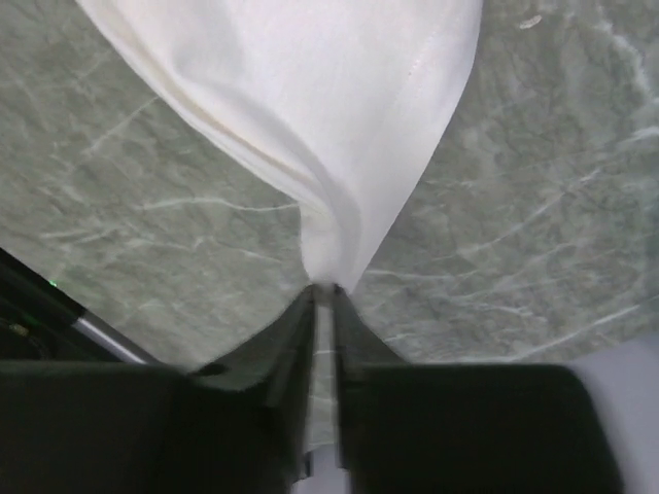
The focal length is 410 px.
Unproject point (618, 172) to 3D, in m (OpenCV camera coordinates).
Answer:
(0.150, -0.039, 0.214)

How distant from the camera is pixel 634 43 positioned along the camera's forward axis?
17.4 centimetres

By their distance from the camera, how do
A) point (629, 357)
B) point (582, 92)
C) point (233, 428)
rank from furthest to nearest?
1. point (629, 357)
2. point (582, 92)
3. point (233, 428)

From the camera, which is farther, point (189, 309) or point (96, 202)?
point (189, 309)

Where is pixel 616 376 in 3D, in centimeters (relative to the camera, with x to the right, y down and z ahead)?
(21.9, 10.3, 31.4)

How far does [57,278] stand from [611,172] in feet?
1.025

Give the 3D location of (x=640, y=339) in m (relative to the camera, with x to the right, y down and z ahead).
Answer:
(0.234, 0.073, 0.309)

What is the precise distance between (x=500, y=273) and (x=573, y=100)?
0.355 feet

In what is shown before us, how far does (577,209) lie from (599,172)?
24mm

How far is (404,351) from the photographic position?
295 millimetres

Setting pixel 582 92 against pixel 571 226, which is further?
pixel 571 226

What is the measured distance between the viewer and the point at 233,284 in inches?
9.55

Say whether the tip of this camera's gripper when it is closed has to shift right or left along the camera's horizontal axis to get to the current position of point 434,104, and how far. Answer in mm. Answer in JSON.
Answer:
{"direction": "right", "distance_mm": 48}

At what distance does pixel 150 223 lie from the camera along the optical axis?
21.2 cm

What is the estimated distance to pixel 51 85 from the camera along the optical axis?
0.167 meters

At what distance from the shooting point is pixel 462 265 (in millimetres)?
246

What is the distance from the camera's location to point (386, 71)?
6.70 inches

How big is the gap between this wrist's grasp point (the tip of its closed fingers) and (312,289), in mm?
10

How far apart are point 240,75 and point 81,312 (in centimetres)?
18.0

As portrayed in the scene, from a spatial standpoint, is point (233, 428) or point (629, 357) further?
point (629, 357)

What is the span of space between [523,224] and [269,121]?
153 millimetres

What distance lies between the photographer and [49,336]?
24.3cm

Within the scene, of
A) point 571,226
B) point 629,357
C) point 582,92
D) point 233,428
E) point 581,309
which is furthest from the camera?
point 629,357

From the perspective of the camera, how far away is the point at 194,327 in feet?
0.864

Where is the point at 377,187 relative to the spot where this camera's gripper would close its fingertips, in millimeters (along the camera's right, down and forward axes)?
(26, -47, 57)

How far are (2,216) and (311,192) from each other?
0.517 ft

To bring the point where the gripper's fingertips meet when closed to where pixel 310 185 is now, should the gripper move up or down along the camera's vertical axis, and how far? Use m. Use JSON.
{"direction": "up", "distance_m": 0.047}
